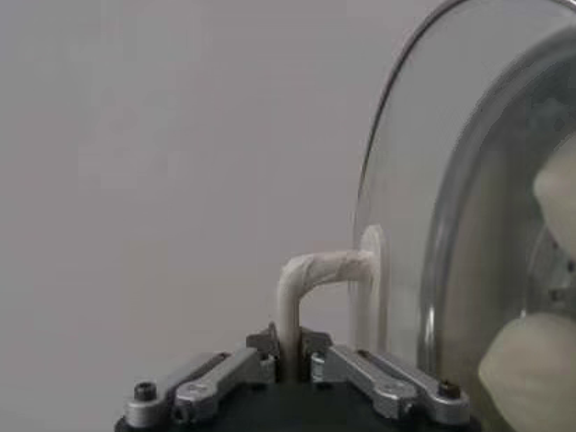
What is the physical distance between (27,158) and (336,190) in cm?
33.2

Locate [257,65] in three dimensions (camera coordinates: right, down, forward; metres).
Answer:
(-0.034, -0.163, 0.504)

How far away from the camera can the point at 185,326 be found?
1.532 feet

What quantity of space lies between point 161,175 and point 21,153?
0.15 meters

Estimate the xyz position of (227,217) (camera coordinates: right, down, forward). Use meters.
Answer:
(-0.065, 0.002, 0.481)

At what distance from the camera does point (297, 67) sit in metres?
0.51

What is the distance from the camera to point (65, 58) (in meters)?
0.49

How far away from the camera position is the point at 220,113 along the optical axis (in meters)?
0.49

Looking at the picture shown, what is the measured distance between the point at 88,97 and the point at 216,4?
0.566ft

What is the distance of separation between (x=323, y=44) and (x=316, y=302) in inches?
11.06

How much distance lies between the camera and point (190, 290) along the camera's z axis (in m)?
0.47

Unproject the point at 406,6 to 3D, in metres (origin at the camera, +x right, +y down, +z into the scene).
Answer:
(0.130, -0.232, 0.526)

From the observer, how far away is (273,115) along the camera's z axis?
1.634ft

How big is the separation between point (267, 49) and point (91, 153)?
0.22m

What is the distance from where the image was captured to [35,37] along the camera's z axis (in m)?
0.49

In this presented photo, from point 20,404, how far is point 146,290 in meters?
0.17

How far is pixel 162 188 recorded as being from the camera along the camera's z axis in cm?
48.0

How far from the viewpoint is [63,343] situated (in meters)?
0.46
